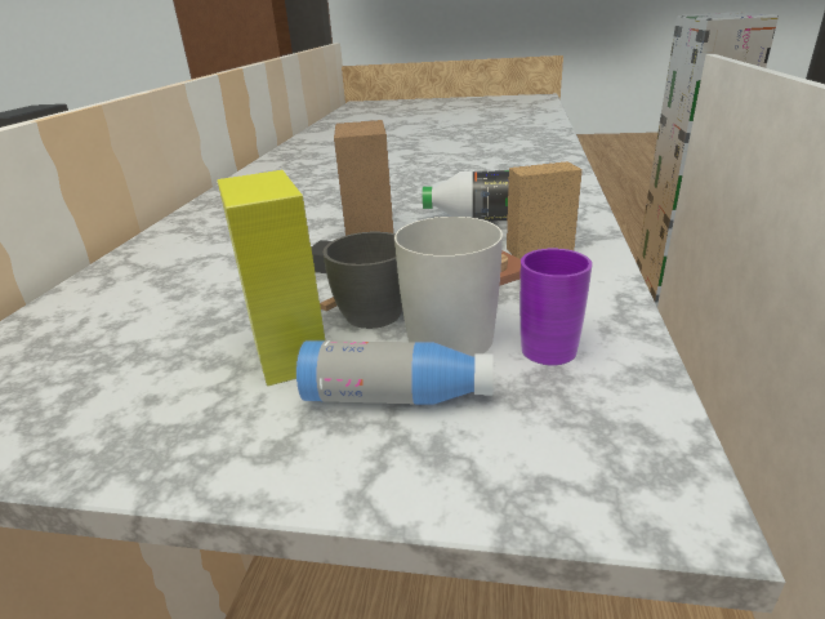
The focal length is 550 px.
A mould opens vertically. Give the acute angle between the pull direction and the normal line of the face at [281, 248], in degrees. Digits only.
90
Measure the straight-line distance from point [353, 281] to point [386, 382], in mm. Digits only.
122
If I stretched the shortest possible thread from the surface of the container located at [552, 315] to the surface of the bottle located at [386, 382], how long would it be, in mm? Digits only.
48
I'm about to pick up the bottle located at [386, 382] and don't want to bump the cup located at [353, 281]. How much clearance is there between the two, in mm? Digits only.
68
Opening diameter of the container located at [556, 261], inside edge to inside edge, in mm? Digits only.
49
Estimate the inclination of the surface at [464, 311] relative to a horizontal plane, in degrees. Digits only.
87
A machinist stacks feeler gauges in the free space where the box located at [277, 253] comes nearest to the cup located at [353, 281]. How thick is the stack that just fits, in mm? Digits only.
23
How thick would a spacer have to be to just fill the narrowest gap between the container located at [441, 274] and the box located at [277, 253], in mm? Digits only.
68
